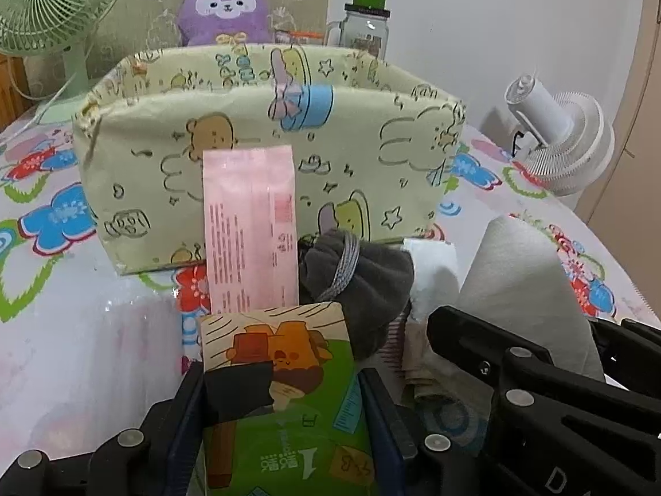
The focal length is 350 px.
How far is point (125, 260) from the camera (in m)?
0.177
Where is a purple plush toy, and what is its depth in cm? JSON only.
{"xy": [220, 10], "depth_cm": 39.2}
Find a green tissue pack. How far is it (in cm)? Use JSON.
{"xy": [283, 409], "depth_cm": 9.7}
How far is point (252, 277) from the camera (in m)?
0.148
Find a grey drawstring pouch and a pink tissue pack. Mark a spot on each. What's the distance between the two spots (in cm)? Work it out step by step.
Grey drawstring pouch: pixel (358, 277), depth ~ 15.1 cm
Pink tissue pack: pixel (249, 225), depth ~ 14.4 cm
Difference in the image plane ~ 5.1 cm
Depth difference = 15.1 - 14.4 = 0.7 cm
Distance = sqrt(difference in the image plane**2 + depth difference**2) = sqrt(5.1**2 + 0.7**2) = 5.1 cm
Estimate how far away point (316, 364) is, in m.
0.107
